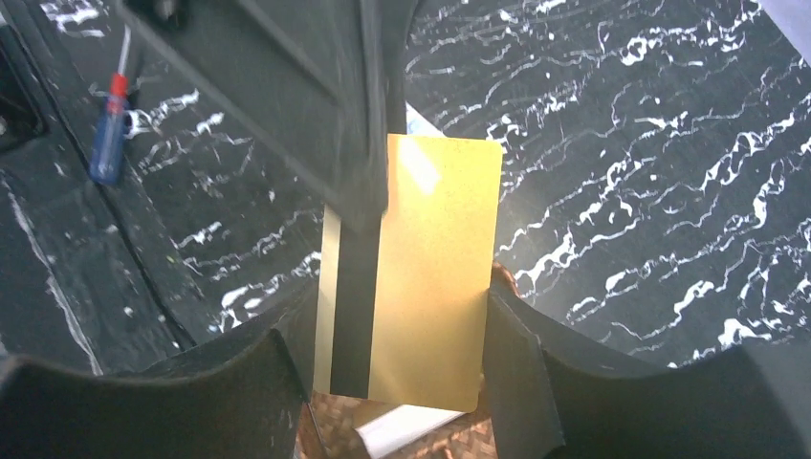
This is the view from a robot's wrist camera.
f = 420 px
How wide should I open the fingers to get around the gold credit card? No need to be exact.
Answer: 0.05 metres
